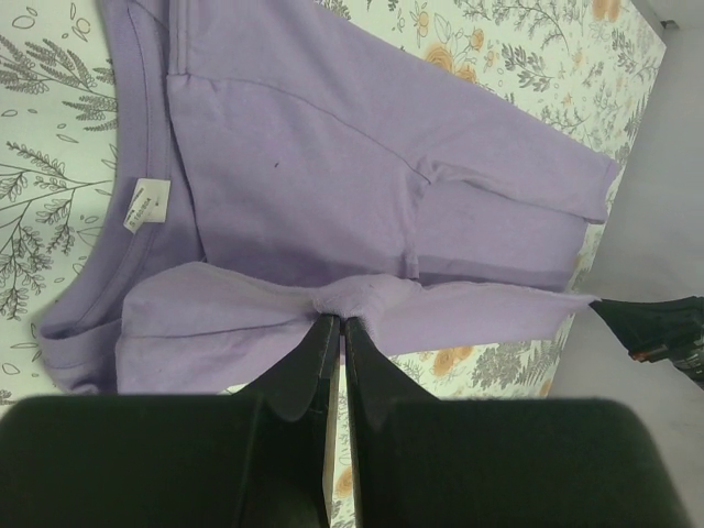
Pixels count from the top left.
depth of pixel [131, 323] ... 22.7 cm
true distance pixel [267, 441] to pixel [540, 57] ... 52.1 cm
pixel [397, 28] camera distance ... 32.0 cm
